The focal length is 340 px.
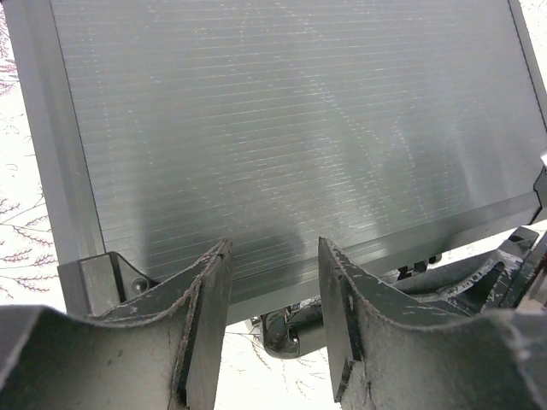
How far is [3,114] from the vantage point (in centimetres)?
22.0

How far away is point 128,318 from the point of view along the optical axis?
0.220 ft

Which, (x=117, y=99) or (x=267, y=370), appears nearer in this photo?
(x=117, y=99)

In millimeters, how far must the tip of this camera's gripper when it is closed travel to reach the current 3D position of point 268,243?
10

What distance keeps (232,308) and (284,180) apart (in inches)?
2.56

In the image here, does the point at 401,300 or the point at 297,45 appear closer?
the point at 401,300

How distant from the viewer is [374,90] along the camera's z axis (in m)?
0.189

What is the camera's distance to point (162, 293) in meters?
0.087

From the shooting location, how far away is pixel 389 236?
179 mm

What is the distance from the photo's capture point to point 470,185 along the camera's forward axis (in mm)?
201

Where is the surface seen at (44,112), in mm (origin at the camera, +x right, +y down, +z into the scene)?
(-98, -39, 139)

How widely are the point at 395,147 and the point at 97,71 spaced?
0.505 feet

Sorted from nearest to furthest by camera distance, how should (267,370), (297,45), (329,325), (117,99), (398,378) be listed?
(398,378), (329,325), (117,99), (297,45), (267,370)

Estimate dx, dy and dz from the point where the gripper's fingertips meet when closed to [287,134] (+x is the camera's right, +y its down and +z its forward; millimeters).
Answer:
(7, -56, 20)

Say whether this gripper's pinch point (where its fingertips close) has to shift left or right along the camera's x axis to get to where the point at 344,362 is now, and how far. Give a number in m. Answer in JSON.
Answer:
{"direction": "right", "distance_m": 0.019}

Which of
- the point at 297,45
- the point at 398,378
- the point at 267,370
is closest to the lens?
the point at 398,378

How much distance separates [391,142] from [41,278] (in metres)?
0.234

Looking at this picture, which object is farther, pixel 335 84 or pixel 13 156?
pixel 13 156

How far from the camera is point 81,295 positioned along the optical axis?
0.439 ft

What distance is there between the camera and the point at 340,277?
0.099m

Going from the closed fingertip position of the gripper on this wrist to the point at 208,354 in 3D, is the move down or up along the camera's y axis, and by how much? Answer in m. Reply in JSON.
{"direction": "down", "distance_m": 0.022}

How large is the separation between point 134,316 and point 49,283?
19.1 cm

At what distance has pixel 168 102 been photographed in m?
0.154

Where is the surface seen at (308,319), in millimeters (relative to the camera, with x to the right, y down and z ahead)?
(22, 84, 245)

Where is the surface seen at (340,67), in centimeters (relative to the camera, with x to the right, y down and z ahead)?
(3.4, -7.6, 18.4)

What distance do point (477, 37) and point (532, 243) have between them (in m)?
0.142

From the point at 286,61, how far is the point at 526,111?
17.1cm
